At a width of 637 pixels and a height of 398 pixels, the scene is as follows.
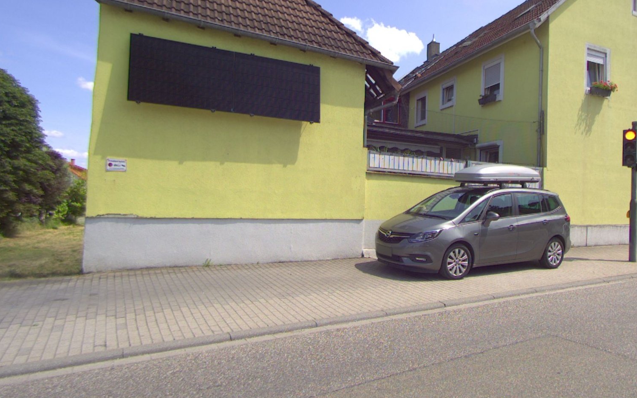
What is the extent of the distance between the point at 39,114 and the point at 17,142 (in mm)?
3056

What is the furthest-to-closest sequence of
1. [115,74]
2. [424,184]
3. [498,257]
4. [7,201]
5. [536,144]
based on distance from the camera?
[7,201] → [536,144] → [424,184] → [498,257] → [115,74]

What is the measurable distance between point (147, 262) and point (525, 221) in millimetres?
7150

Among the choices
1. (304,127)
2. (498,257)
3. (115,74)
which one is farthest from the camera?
(304,127)

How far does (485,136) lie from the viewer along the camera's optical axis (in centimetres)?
1367

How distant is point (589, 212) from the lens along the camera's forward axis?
39.3 ft

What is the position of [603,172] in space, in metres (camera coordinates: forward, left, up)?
(12.21, -8.80, 0.78)

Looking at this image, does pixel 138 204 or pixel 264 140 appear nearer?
pixel 138 204

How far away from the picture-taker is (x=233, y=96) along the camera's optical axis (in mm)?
7894

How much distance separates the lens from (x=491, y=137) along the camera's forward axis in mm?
13384

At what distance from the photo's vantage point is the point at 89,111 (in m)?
7.25

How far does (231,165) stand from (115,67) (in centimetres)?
245

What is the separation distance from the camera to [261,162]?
27.3 feet

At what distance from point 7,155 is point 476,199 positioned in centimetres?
3755

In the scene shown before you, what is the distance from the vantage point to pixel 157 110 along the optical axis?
7646 mm

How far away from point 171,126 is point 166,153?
0.48 m

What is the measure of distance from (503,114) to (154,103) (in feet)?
33.7

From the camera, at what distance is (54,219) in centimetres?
4433

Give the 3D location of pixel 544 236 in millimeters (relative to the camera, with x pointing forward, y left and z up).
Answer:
(8187, -4603, -747)

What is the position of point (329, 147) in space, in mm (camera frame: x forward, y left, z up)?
(8821, -255, 1046)

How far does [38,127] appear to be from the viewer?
34985mm

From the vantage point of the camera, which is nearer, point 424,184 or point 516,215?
point 516,215

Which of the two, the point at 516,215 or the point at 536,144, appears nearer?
the point at 516,215
